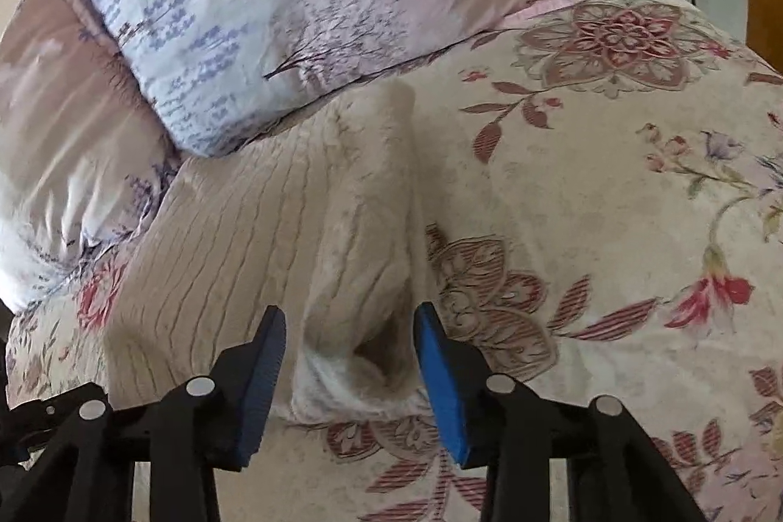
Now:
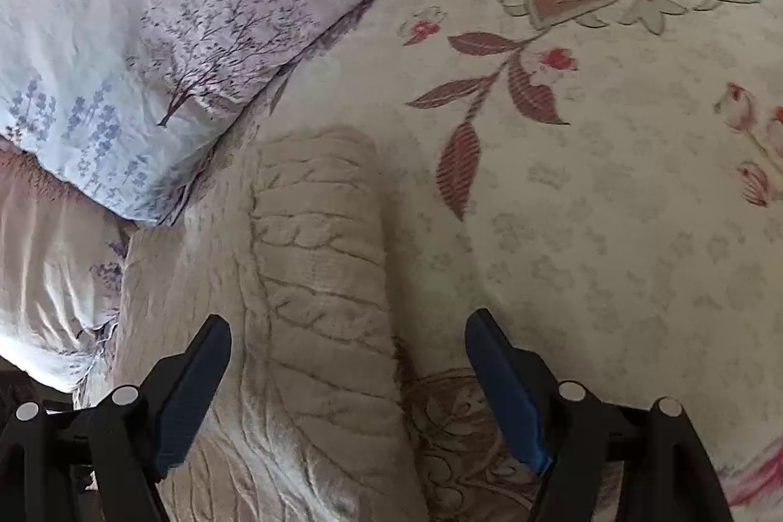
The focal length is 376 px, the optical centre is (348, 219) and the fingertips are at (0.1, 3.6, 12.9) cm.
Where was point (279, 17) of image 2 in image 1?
[386, 38]
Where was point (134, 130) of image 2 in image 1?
[243, 71]
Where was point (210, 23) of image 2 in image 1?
[342, 21]
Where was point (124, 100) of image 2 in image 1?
[252, 45]
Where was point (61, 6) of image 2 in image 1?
out of view
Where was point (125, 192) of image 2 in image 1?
[200, 120]
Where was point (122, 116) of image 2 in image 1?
[240, 56]
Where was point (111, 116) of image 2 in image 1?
[232, 52]
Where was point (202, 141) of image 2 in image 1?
[285, 104]
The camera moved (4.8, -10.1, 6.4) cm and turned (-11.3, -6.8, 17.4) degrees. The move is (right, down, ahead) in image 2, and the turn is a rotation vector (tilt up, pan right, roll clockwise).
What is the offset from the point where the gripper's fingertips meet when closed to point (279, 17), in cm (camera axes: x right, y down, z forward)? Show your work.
In image 1: (386, 38)
Lens distortion: noticeable, but triangulation still works here
Without the rotation = (386, 38) rotated by (11.3, 6.8, -17.4) degrees = (363, -77)
Parallax in y = -77 - 17 = -94 px
Pixels from centre = -77 - 219 = -296 px
Depth = (focal length · move down - pixels from centre · move ahead) / parallax = (376 · (-10.1) - (-296) · 6.4) / (-94) = (-3797.6 - (-1894.4)) / (-94) = -1903.2 / (-94) = 20.2 cm
Right of the camera ≈ -4.2 cm
Down from the camera ≈ -12.3 cm
From the fingertips = (right, down, depth) - fingertips = (-4.2, -12.3, 20.2) - (0.1, 3.6, 12.9) = (-4.3, -15.9, 7.3) cm
Would the fingertips close on that exact spot? no
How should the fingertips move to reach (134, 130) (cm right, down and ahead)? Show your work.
In image 1: (243, 71)
Lens distortion: noticeable, but triangulation still works here
Without the rotation = (243, 71) rotated by (11.3, 6.8, -17.4) degrees = (229, 21)
Parallax in y = 21 - 130 = -109 px
Pixels from centre = 21 - 219 = -198 px
Depth = (focal length · move down - pixels from centre · move ahead) / parallax = (376 · (-10.1) - (-198) · 6.4) / (-109) = (-3797.6 - (-1267.2)) / (-109) = -2530.4 / (-109) = 23.2 cm
Right of the camera ≈ -15.3 cm
Down from the camera ≈ -6.4 cm
From the fingertips = (right, down, depth) - fingertips = (-15.3, -6.4, 23.2) - (0.1, 3.6, 12.9) = (-15.4, -10.0, 10.3) cm
Would the fingertips close on that exact spot? no
